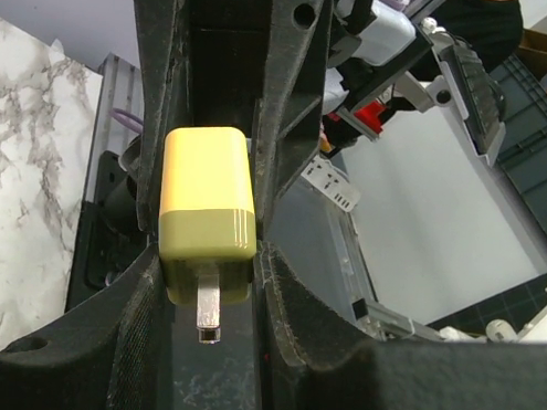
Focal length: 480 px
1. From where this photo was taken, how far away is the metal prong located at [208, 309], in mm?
126
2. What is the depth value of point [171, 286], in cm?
13.4
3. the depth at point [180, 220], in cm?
12.8
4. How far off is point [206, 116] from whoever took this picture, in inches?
8.6
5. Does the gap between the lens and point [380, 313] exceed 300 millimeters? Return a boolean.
true
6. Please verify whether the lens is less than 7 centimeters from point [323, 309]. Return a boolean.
false
